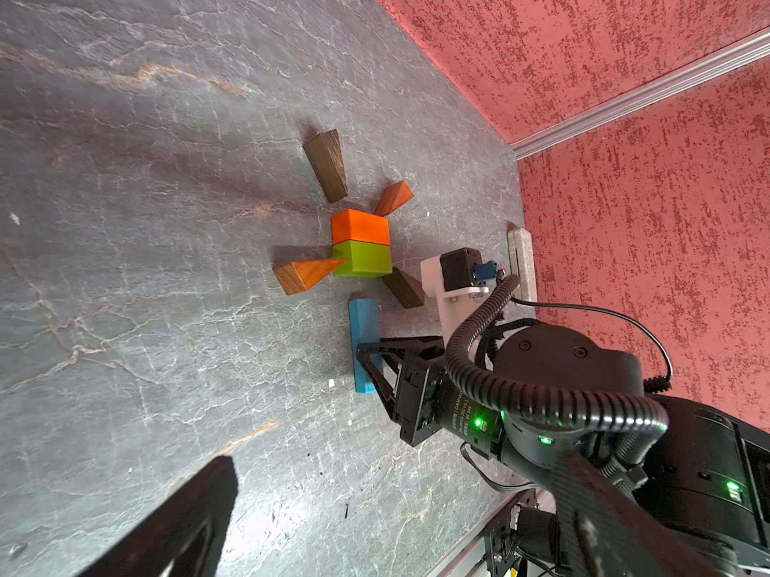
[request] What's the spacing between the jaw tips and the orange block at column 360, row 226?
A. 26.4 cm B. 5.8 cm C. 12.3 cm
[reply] A. 26.4 cm
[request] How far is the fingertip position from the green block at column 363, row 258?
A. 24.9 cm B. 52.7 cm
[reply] A. 24.9 cm
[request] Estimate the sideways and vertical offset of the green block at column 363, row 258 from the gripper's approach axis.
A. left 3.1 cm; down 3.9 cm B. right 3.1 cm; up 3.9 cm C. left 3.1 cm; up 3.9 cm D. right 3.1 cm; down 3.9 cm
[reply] A. left 3.1 cm; down 3.9 cm
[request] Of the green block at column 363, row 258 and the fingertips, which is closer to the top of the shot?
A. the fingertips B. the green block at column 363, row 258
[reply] B. the green block at column 363, row 258
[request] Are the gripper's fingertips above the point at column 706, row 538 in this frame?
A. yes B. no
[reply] A. yes
